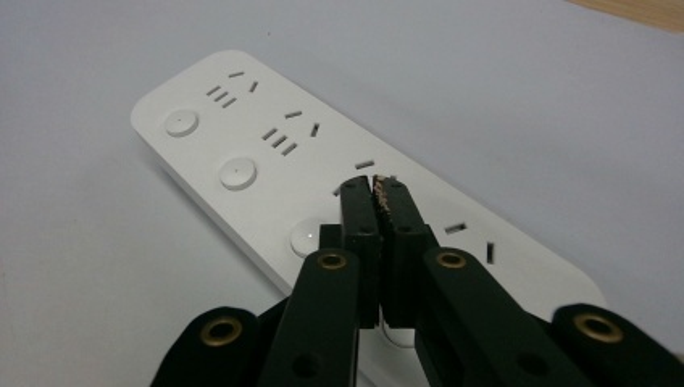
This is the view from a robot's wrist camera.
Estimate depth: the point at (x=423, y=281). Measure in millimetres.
71 millimetres
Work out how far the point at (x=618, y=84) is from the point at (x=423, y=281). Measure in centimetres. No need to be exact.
20 centimetres
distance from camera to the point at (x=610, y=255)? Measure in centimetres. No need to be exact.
14 centimetres
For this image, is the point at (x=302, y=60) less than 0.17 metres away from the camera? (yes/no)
no
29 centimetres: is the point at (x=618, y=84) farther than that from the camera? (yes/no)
no
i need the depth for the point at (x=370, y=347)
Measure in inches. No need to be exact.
4 inches
